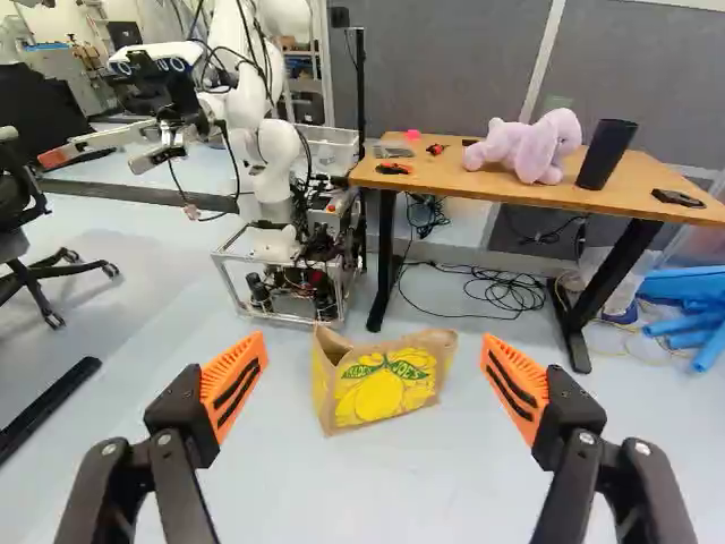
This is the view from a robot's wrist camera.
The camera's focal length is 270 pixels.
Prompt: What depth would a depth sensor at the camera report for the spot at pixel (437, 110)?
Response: Roughly 118.2 cm

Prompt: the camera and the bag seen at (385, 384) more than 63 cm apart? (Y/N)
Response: Y

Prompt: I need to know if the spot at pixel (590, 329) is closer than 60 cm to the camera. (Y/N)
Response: N

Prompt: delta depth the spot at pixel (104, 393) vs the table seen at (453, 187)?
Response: Roughly 26.0 cm

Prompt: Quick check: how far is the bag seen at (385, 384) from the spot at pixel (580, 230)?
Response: Roughly 86.0 cm

